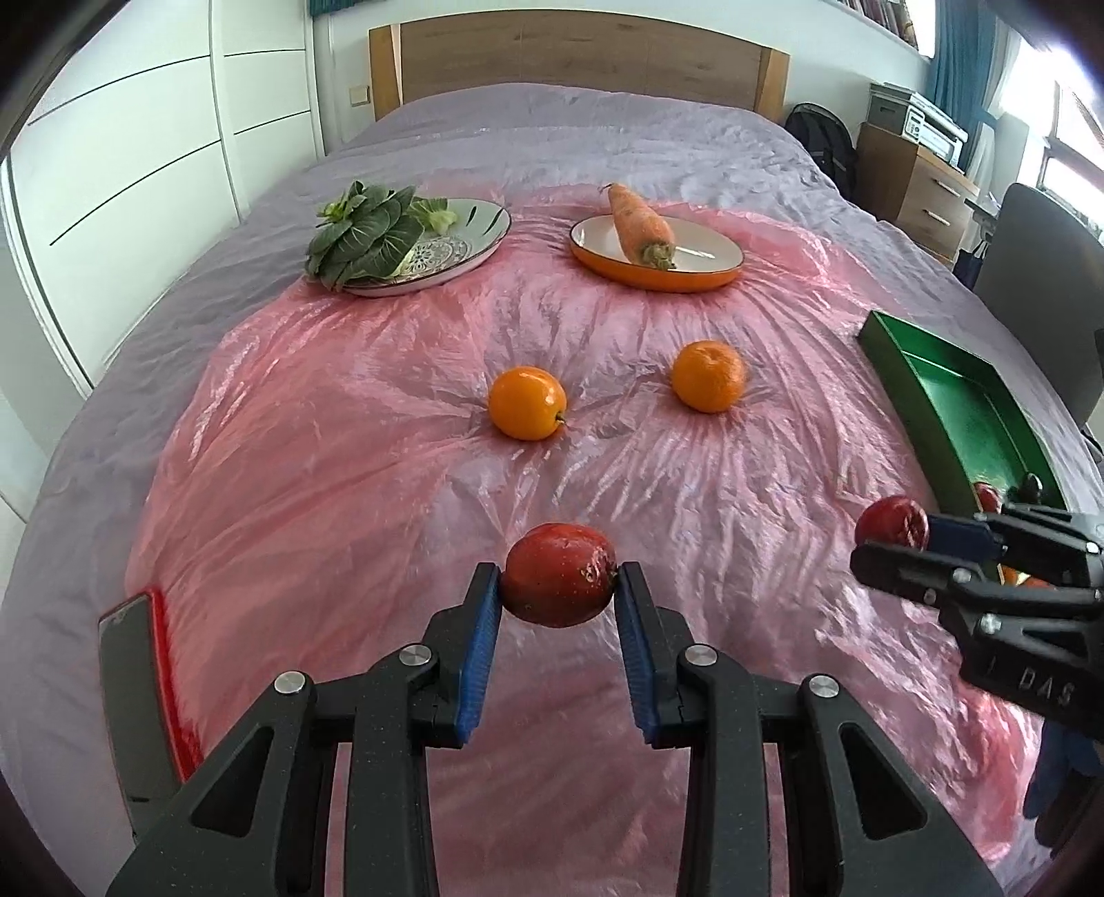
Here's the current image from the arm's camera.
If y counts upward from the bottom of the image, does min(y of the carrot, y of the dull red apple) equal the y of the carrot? no
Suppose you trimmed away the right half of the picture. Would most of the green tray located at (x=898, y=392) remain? no
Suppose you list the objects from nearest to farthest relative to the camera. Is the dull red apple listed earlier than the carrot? yes
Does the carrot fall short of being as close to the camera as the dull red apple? yes
